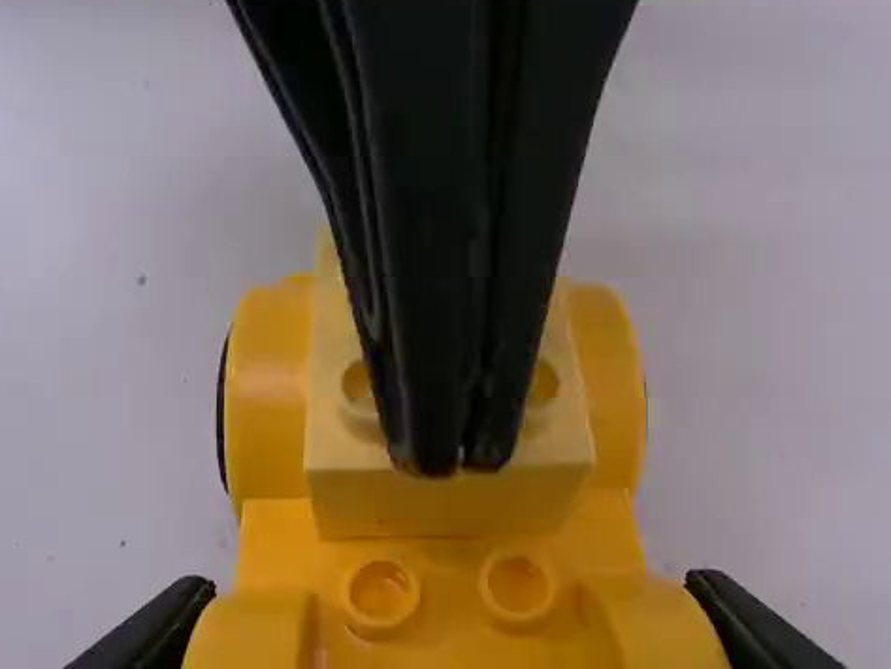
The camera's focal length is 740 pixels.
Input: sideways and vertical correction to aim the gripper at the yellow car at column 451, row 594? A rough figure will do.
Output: left by 1 millimetre / up by 8 millimetres
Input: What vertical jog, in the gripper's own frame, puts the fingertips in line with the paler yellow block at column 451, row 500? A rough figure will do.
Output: up by 19 millimetres
